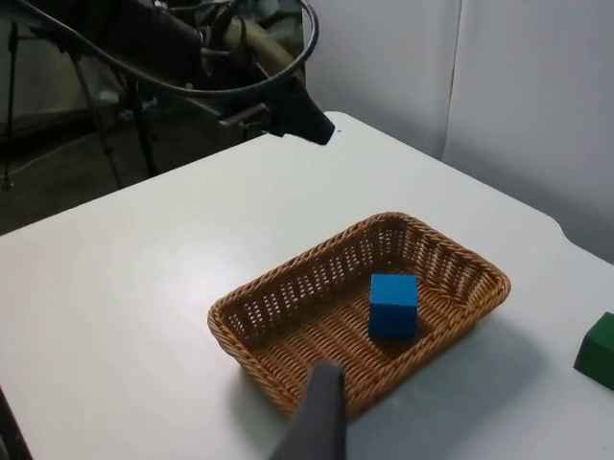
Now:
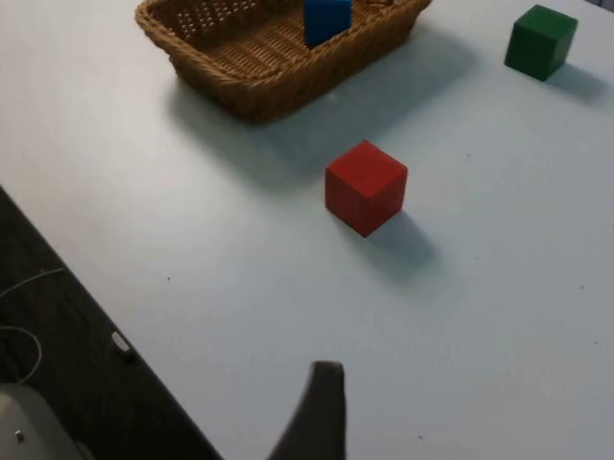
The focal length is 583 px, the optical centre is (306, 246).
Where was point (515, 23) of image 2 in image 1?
[586, 335]
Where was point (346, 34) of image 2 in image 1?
[414, 351]
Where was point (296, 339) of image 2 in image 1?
out of view
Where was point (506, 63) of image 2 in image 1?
[575, 367]
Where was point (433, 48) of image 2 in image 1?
[498, 342]
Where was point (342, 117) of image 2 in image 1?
[409, 428]
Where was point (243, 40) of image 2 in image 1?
[307, 327]
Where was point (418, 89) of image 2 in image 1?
[487, 395]
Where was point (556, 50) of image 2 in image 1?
out of view
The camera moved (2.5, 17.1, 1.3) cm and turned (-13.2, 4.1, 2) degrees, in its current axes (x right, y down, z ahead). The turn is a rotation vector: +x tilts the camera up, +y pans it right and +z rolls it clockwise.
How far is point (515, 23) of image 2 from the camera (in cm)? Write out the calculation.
Same point in image 1: (586, 335)
Lens distortion: small
Without the rotation = (586, 335) rotated by (13.2, -4.1, -2) degrees = (535, 190)
Shift in y = 190 - 23 = 167 px
Pixels from centre = 190 - 246 = -56 px
Depth = (focal length * move down - pixels from centre * move ahead) / shift = (583 * 17.1 - (-56) * 1.3) / 167 = (9969.3 - (-72.8)) / 167 = 10042.1 / 167 = 60.1 cm
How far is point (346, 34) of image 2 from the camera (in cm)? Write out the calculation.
Same point in image 1: (414, 351)
Lens distortion: small
Without the rotation = (414, 351) rotated by (13.2, -4.1, -2) degrees = (371, 212)
Shift in y = 212 - 34 = 178 px
Pixels from centre = 212 - 246 = -34 px
Depth = (focal length * move down - pixels from centre * move ahead) / shift = (583 * 17.1 - (-34) * 1.3) / 178 = (9969.3 - (-44.2)) / 178 = 10013.5 / 178 = 56.3 cm
